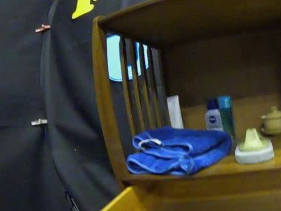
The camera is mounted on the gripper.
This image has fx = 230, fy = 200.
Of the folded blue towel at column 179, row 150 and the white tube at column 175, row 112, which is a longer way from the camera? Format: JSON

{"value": "white tube"}

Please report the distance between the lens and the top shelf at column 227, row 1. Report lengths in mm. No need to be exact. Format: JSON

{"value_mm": 413}

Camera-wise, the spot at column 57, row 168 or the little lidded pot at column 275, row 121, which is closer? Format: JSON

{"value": "little lidded pot at column 275, row 121"}

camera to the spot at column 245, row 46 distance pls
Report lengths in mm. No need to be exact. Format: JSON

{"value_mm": 644}

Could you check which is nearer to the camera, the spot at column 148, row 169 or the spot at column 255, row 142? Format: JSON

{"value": "spot at column 255, row 142"}

